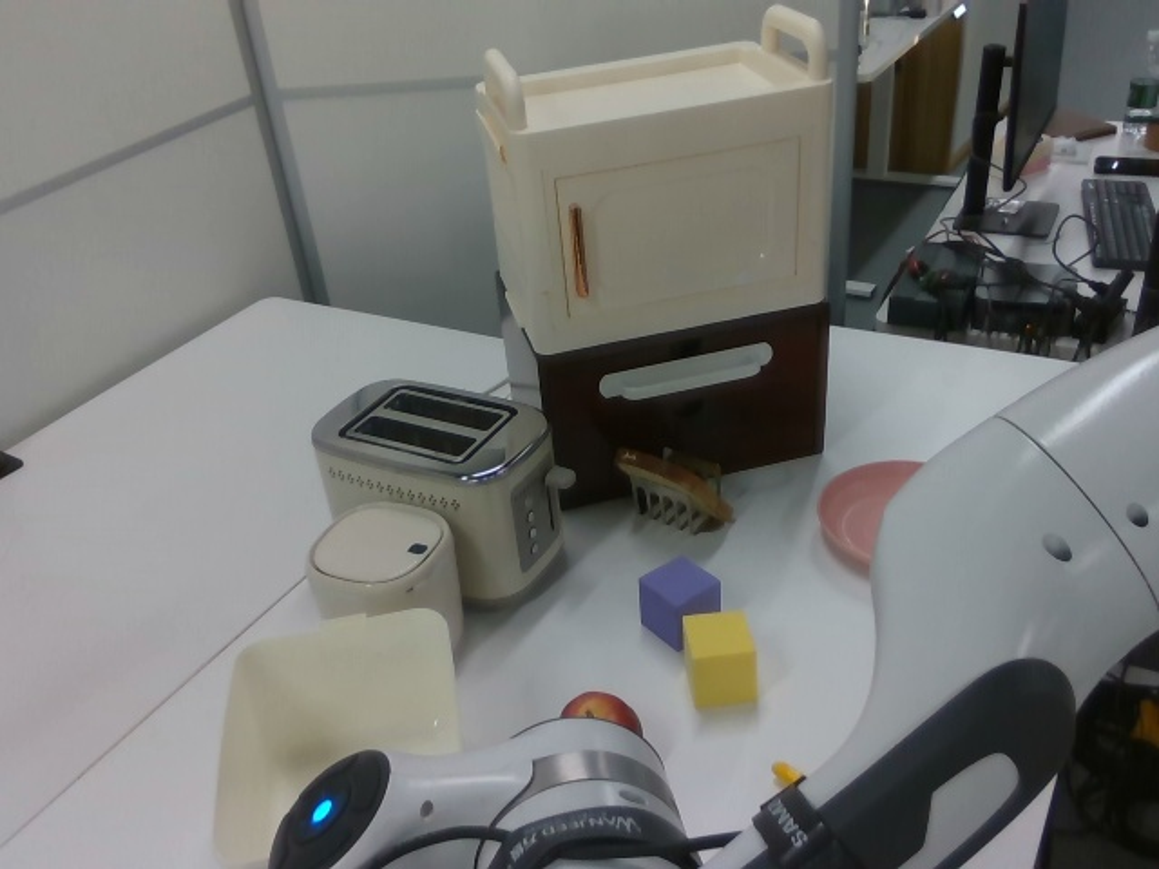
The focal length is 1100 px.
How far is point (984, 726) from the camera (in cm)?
39.1
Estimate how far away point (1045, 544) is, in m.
0.42
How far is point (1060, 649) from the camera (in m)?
0.41
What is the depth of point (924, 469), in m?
0.47
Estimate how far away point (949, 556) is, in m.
0.43
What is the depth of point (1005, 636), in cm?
40.4
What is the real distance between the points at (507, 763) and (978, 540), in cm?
22.0
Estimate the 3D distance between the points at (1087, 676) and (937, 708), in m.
0.07
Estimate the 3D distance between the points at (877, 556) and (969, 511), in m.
0.05
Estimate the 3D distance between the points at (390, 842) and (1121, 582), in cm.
30.6
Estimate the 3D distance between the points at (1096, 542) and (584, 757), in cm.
22.8
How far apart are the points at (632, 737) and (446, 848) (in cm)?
9.8
